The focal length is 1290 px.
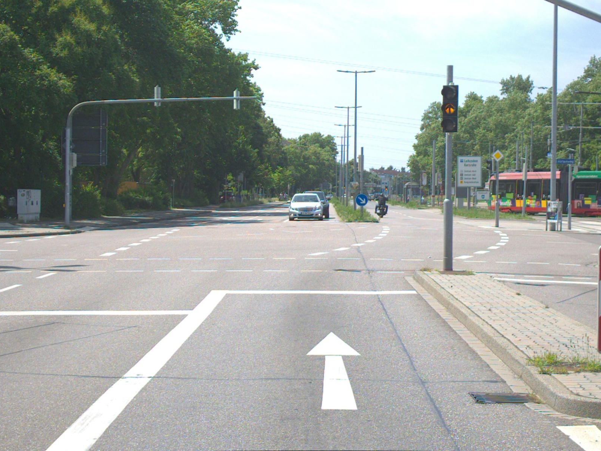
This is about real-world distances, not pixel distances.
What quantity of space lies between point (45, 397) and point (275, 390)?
170 cm

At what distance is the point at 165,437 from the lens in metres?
7.99

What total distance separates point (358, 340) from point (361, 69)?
6466cm

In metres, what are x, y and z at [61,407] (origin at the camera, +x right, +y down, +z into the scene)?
(-1.68, 1.28, 9.11)

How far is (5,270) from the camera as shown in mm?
24597

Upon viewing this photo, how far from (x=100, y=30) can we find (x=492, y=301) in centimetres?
4348

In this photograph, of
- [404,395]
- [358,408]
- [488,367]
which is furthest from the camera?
[488,367]

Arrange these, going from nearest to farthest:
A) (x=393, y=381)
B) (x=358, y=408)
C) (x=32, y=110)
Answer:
(x=358, y=408) < (x=393, y=381) < (x=32, y=110)

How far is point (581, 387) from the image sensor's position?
9286 mm

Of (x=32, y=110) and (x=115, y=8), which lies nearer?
(x=32, y=110)

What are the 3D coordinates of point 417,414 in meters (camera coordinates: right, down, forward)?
(0.80, 1.28, 8.78)

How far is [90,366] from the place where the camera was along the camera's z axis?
11.3 meters

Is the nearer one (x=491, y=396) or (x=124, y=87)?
(x=491, y=396)

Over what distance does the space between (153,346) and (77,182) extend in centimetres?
5352

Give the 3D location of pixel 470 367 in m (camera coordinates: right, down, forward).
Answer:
(1.47, 1.22, 11.08)

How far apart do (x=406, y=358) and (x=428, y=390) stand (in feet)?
6.65

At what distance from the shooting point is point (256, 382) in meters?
10.3

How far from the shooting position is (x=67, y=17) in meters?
57.2

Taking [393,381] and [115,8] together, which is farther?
[115,8]

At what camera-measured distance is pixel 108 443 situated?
777 centimetres

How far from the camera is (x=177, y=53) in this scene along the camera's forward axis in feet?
214

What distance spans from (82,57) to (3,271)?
33.1m

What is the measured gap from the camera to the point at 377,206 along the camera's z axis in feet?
215
